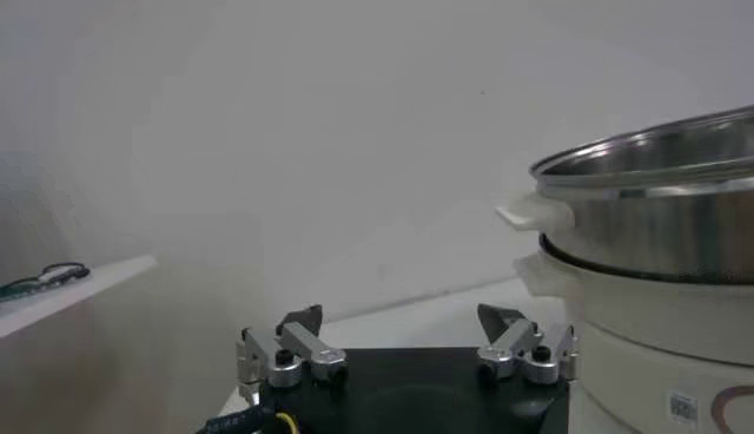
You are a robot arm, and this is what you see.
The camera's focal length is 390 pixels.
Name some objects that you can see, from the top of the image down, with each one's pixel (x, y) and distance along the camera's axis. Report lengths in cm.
1. metal steamer basket: [674, 202], 23.0 cm
2. white electric steamer pot: [647, 237], 25.0 cm

